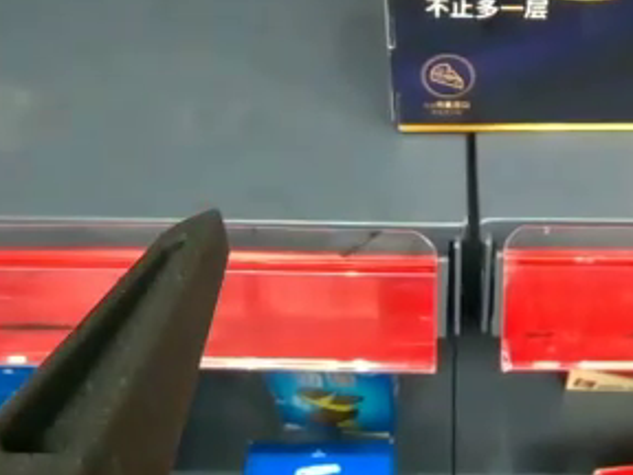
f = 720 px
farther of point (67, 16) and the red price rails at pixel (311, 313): point (67, 16)
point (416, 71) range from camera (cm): 22.2
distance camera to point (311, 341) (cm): 23.1
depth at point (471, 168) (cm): 23.1
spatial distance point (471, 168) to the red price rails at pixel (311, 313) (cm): 6.9
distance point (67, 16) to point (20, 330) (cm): 14.0
